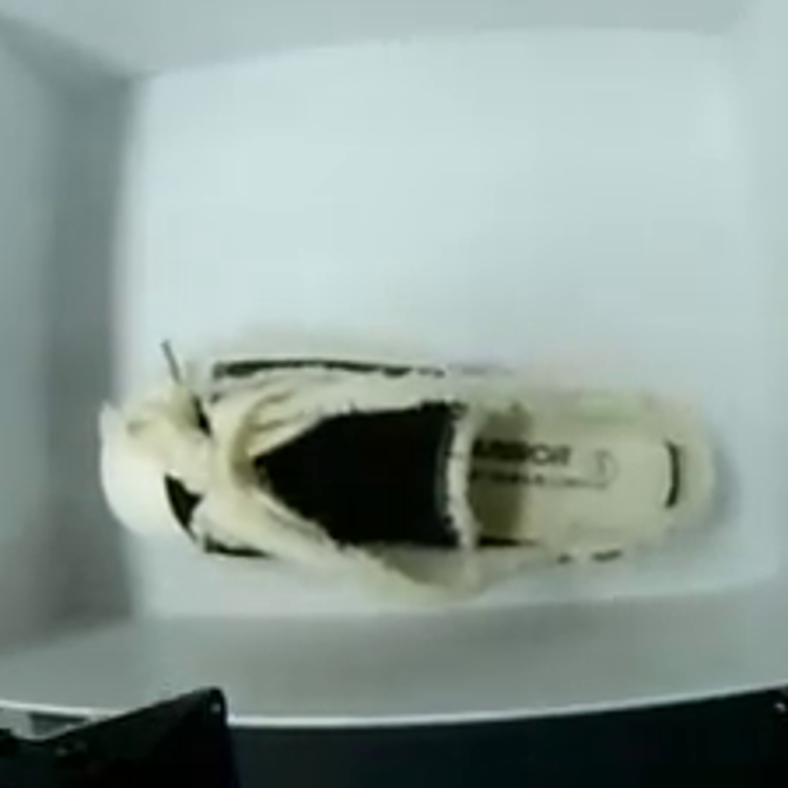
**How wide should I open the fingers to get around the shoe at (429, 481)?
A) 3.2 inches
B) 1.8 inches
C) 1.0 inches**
A

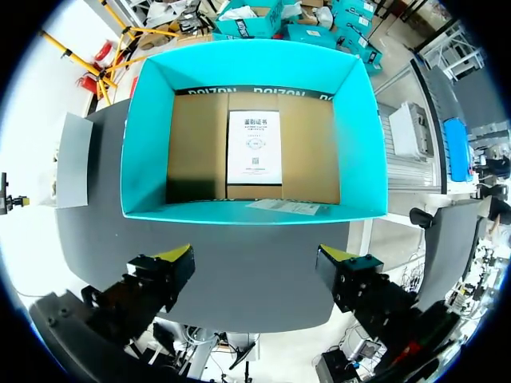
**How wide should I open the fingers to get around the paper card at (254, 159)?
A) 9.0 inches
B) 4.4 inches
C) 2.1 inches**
B

